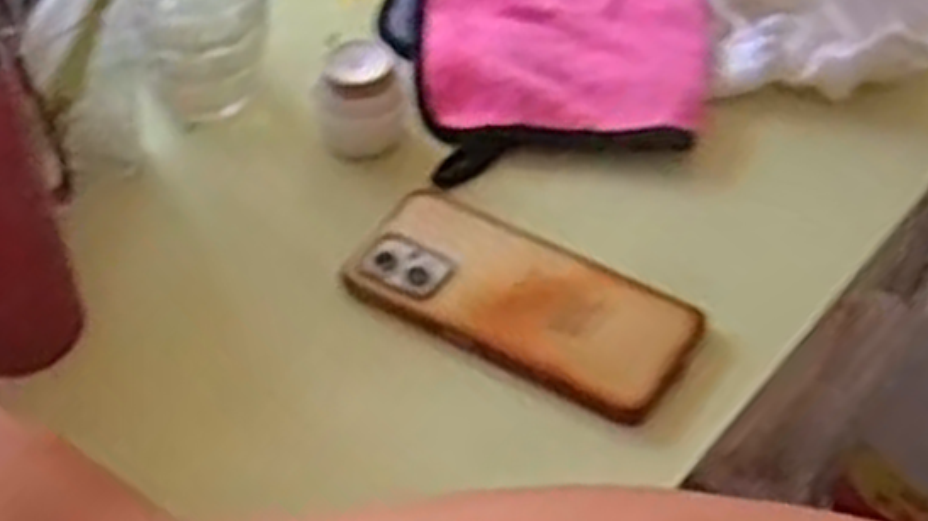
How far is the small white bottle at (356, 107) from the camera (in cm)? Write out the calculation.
Edges: (361, 39), (361, 161)
True size parallel to the image plane ≈ 6.4 cm
Size in pixels = 161 − 39 = 122 px
Focal length ≈ 1350 px
Depth = focal length × true size ÷ size in pixels = 1350 × 6.4 ÷ 122 = 70.8 cm
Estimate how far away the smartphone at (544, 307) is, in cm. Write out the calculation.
Edges: (375, 231), (680, 376)
True size parallel to the image plane ≈ 16.0 cm
Size in pixels = √((680 − 375)² + (376 − 231)²) = 338 px
Depth = focal length × true size ÷ size in pixels = 1350 × 16.0 ÷ 338 = 63.9 cm
